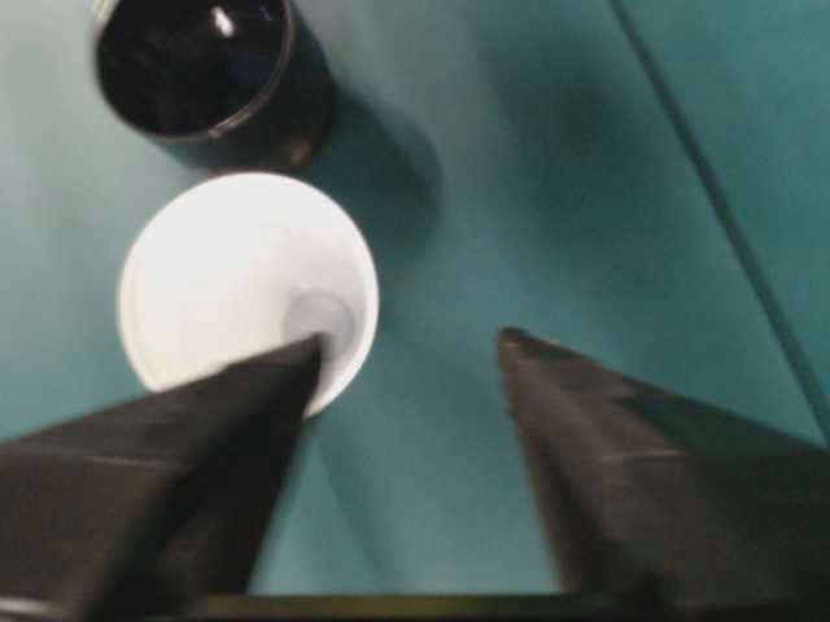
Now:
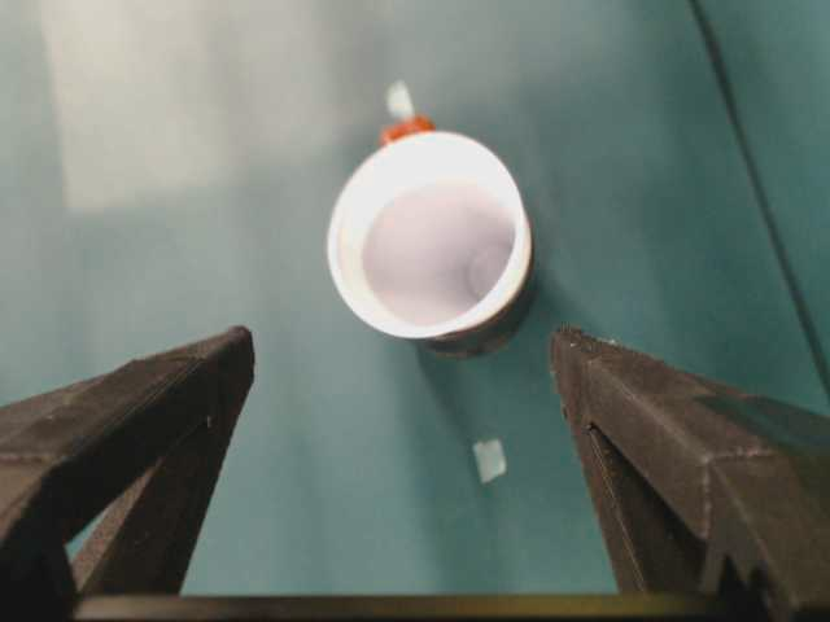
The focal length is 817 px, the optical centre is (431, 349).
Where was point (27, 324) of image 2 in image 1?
out of view
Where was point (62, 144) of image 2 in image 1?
out of view
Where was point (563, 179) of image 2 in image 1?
out of view
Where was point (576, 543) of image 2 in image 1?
[433, 385]
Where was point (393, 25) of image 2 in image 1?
out of view
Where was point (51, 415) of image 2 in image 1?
on the gripper
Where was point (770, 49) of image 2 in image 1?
out of view
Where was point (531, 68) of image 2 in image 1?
out of view
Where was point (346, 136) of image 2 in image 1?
out of view
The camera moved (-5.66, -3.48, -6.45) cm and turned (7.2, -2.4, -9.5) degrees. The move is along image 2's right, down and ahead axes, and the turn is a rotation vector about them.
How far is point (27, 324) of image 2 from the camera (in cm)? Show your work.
In image 1: out of view, so can't triangulate
Estimated depth ≈ 43.9 cm
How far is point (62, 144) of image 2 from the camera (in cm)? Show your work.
In image 1: out of view, so can't triangulate
Estimated depth ≈ 46.3 cm
